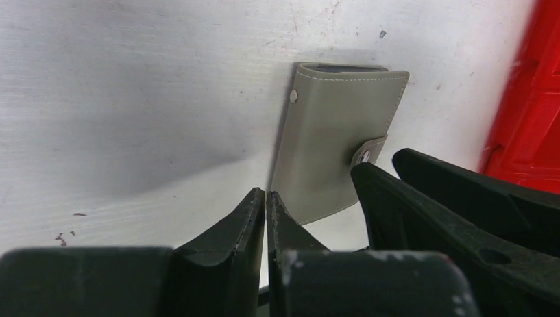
In this image, the depth of point (538, 98) is roughly 11 in.
In this image, the depth of point (336, 14) is roughly 6 in.
In this image, the depth of point (1, 174) is roughly 4 in.
